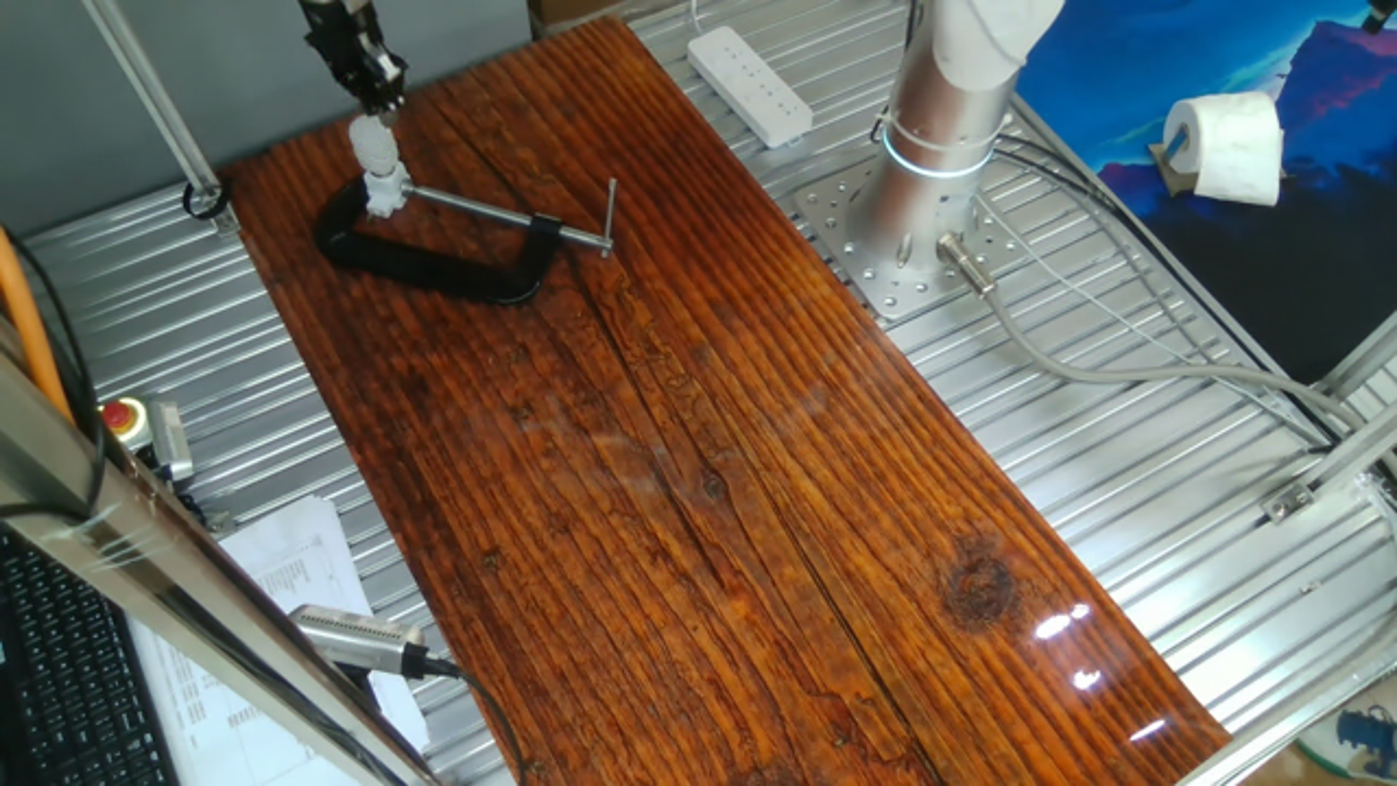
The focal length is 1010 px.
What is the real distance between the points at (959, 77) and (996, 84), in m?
0.041
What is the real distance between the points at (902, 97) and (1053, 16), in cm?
17.8
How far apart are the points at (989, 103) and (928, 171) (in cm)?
10.6
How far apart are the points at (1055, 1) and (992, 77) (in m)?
0.095
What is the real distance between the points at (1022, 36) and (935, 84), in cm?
9.7
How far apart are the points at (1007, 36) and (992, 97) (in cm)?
8.4
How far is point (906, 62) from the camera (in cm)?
103.8
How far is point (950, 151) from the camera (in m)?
1.072
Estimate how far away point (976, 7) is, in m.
0.905
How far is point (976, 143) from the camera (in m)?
1.068
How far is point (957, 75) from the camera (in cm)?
98.4
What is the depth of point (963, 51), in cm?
95.2
